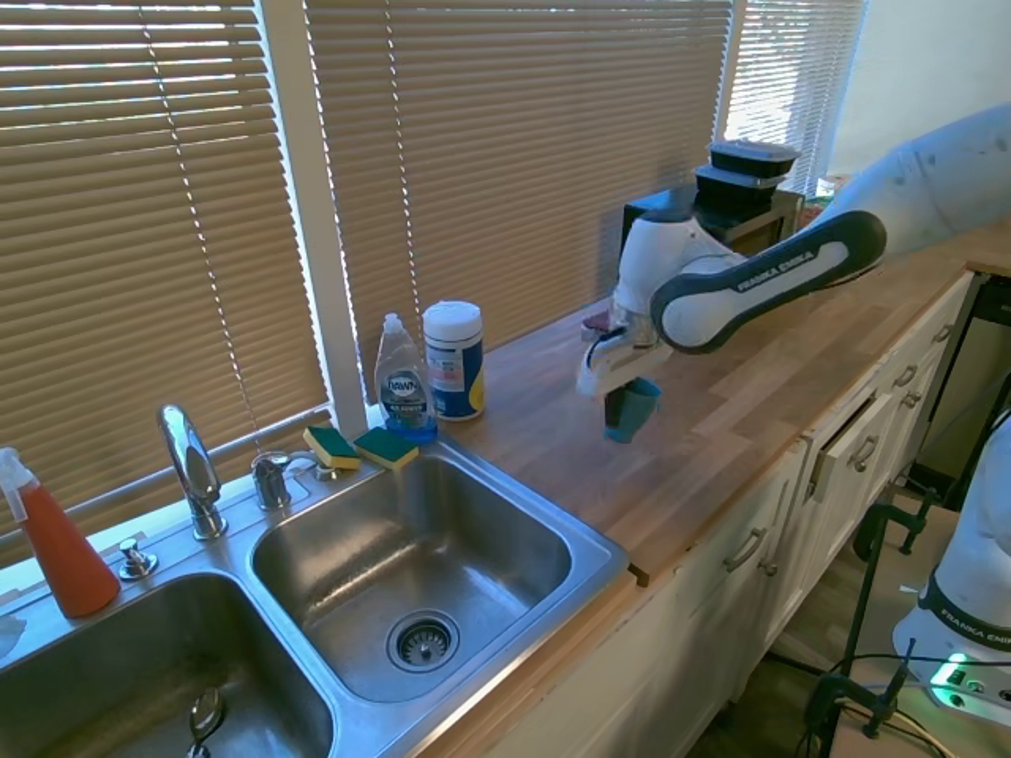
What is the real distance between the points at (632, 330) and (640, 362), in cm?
8.0
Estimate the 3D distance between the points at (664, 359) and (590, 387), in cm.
17.3
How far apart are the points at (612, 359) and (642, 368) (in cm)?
10.0
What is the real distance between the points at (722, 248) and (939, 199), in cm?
24.4
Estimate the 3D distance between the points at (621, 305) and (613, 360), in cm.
7.7
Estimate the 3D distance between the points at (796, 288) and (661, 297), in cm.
15.0
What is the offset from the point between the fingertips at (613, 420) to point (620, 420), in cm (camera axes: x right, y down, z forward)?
0.8, -0.1, -1.0
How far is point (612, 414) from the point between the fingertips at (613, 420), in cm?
2.3
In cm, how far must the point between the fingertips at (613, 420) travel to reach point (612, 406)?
3.8
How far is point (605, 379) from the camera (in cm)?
90.1
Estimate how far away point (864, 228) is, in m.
0.649
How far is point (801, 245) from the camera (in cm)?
67.5
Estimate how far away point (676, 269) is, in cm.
83.6
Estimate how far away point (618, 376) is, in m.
0.923
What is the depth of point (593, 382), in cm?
89.2
